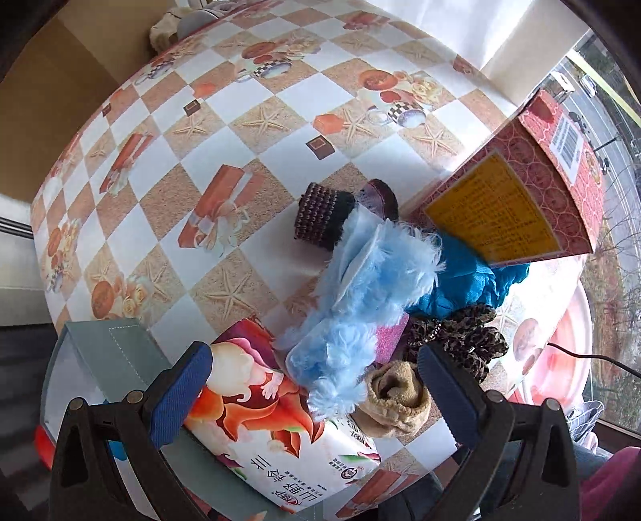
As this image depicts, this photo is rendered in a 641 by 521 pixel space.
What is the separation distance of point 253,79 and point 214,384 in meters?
0.32

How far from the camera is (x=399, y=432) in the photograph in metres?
0.16

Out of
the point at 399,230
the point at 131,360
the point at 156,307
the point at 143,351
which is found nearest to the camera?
the point at 399,230

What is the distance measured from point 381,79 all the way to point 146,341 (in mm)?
396

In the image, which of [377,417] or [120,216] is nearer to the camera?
[377,417]

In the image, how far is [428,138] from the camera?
21.7 centimetres

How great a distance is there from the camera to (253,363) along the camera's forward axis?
142 millimetres

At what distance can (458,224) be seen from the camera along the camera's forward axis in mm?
160

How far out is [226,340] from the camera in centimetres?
14.4

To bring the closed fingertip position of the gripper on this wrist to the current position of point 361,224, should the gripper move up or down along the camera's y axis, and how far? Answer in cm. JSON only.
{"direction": "up", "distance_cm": 6.2}

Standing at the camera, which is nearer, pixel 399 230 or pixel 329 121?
pixel 399 230

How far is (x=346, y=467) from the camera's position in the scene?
134 millimetres

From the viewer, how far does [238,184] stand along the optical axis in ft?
0.71

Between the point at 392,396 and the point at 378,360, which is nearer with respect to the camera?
the point at 392,396

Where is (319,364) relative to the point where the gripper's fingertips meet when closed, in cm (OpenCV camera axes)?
(0.3, 1.9, 0.8)

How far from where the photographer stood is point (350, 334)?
132mm

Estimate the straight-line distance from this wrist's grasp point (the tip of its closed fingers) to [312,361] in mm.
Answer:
19

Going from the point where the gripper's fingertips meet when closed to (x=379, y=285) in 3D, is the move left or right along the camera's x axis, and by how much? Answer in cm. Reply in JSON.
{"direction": "right", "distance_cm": 3.2}

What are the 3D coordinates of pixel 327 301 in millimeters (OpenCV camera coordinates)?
(7, 15, 134)

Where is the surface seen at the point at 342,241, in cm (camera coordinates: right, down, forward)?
(1.6, -1.8, 13.7)

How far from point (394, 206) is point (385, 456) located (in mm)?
232

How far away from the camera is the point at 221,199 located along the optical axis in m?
0.21

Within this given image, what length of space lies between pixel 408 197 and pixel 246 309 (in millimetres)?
179

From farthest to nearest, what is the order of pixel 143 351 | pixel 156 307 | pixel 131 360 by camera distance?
pixel 156 307, pixel 143 351, pixel 131 360

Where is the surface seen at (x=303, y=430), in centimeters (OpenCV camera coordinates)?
(-0.7, 10.1, 13.6)

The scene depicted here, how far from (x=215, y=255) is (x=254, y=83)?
0.703ft

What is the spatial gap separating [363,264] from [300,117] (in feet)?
0.63
